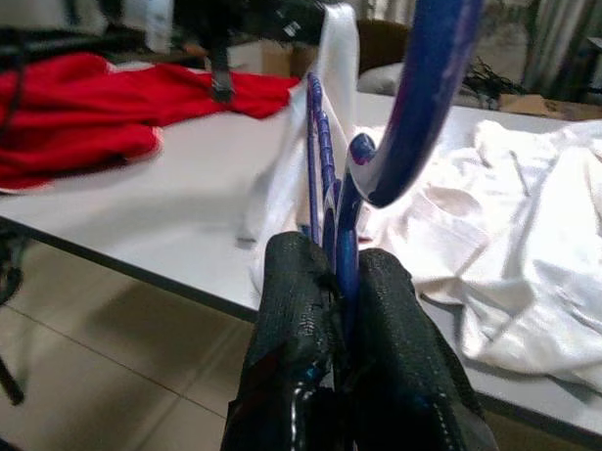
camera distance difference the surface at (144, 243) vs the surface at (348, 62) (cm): 13
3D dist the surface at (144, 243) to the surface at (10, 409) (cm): 90
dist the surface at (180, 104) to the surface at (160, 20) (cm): 52
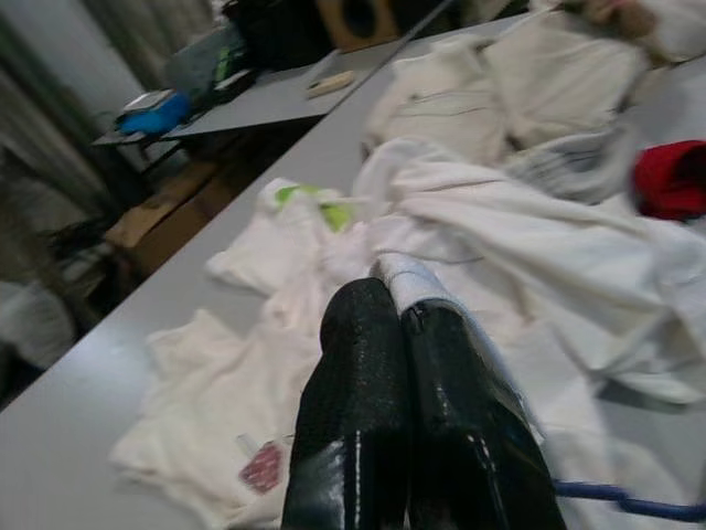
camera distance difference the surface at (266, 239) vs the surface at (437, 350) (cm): 57
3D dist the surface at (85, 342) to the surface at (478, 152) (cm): 63
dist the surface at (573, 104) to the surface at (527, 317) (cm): 26
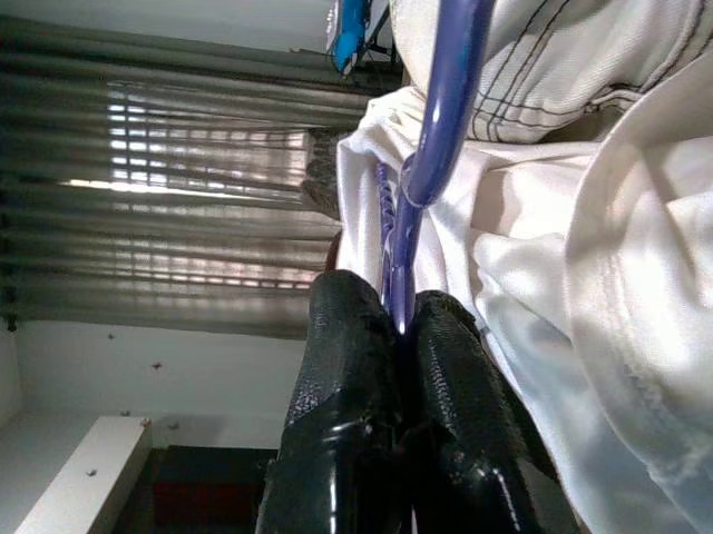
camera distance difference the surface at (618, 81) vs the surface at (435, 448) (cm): 8
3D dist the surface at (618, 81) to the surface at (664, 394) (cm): 10
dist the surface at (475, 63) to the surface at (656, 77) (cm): 11
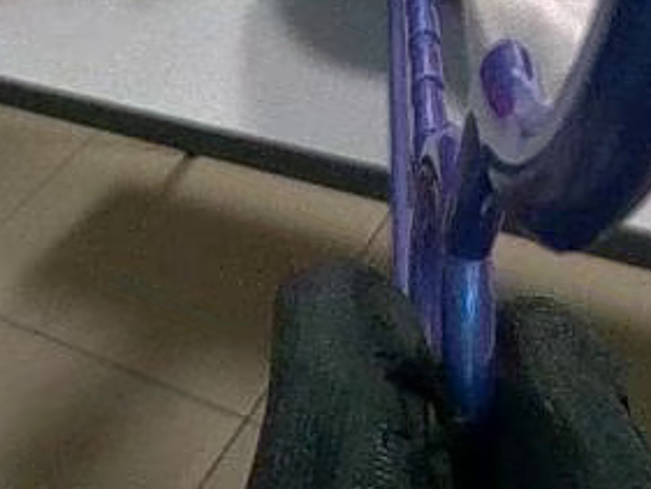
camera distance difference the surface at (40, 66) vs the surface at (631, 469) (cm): 30
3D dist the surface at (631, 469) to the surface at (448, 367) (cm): 2
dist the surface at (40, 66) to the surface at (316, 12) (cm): 11
